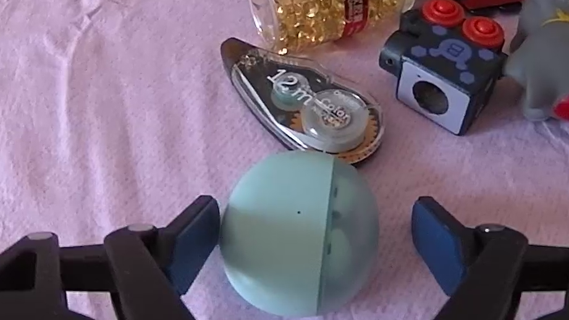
[request] Can you estimate how wide the teal ball seen at (300,233) actually is? Tell me briefly.
[reply] I'd estimate 0.047 m.
[request] Report the depth value at the teal ball seen at (300,233). Tell me briefly.
[reply] Approximately 0.126 m.
